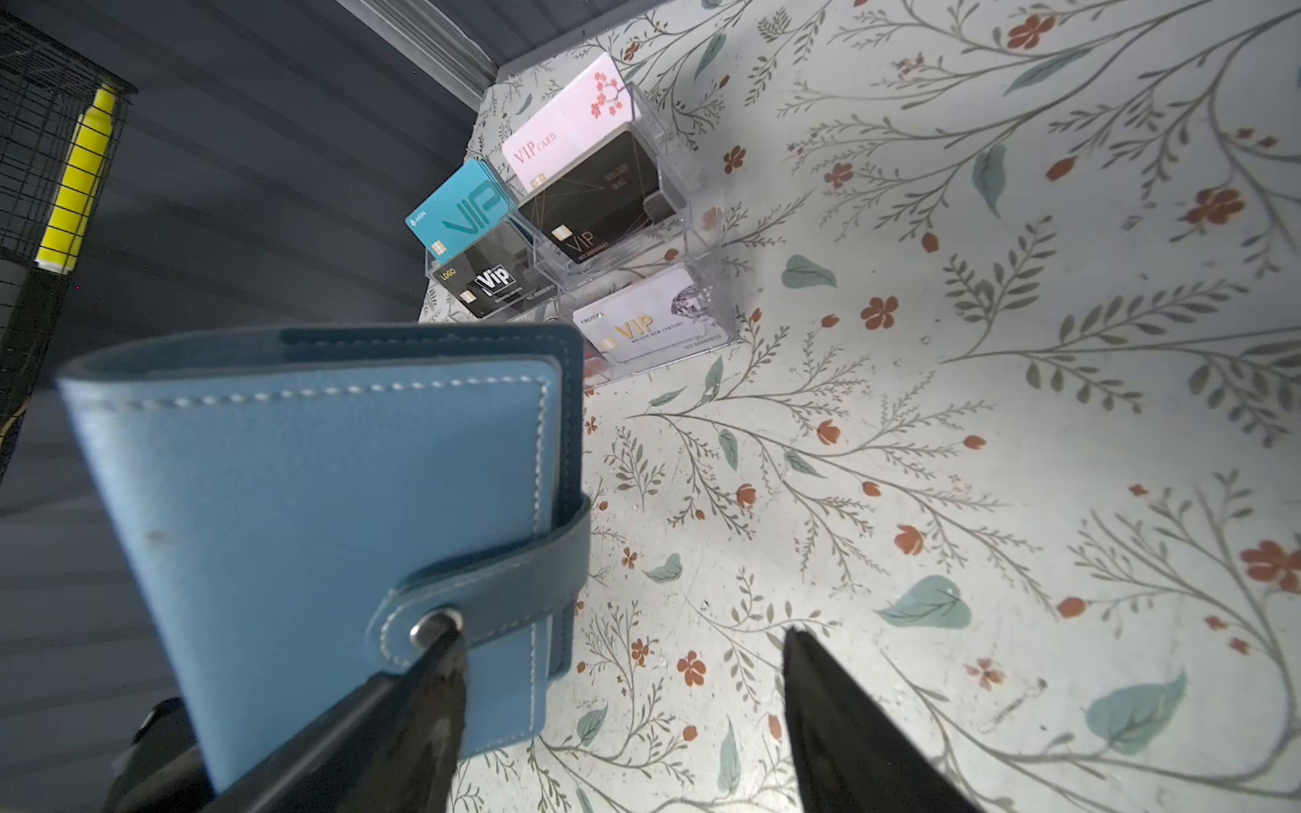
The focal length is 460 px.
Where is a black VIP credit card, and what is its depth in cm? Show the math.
Location: (603, 201)
Opposite edges: (573, 167), (625, 237)
Size in the image = √((625 − 573)² + (237 − 167)²) = 87 px
Physical size ≈ 4.8 cm
Depth = focal length × physical size ÷ size in the image = 460 × 4.8 ÷ 87 = 25.4 cm
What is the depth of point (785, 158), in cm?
27.7
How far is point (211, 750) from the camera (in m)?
0.089
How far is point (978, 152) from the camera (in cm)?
21.2
